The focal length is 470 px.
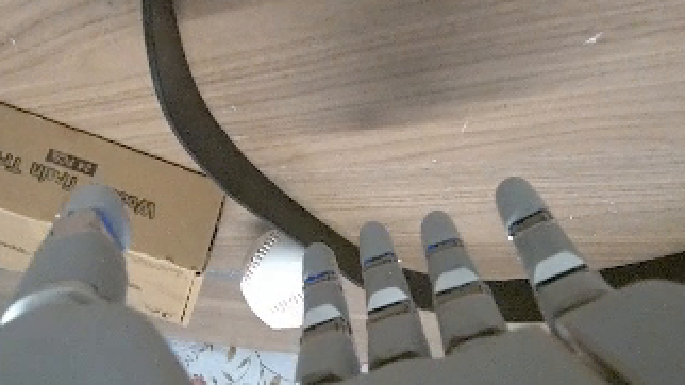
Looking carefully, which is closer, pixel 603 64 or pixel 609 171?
pixel 603 64

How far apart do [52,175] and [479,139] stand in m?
0.26

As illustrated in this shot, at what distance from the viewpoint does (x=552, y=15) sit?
0.20 metres

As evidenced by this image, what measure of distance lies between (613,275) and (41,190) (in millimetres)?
385

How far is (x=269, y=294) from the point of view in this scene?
13.07 inches

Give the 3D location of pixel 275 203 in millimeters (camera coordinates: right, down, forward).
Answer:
(-47, 7, 319)

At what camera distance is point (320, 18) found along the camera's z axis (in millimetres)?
216

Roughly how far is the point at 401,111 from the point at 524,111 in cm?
5.8

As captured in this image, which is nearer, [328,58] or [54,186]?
[328,58]

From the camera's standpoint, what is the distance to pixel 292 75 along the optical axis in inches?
9.60

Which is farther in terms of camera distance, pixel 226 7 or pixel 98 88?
pixel 98 88

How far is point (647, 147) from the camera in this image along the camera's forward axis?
255 millimetres

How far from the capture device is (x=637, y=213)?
299 mm

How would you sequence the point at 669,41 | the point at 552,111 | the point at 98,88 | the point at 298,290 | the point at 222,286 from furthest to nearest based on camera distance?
the point at 222,286 > the point at 298,290 > the point at 98,88 > the point at 552,111 > the point at 669,41

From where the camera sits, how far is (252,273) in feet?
1.10

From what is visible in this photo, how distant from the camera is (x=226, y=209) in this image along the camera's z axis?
1.189 feet

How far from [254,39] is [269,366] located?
1.891ft

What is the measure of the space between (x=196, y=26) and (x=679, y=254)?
31.4 centimetres

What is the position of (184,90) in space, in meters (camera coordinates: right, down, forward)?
(-0.084, -0.049, 0.244)

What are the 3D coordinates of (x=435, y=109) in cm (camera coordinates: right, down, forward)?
(4.4, -3.7, 25.1)

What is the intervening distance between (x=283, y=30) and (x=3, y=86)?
0.642ft

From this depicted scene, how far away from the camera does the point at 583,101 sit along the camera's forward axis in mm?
235

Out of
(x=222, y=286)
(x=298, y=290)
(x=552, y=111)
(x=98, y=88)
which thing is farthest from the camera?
(x=222, y=286)
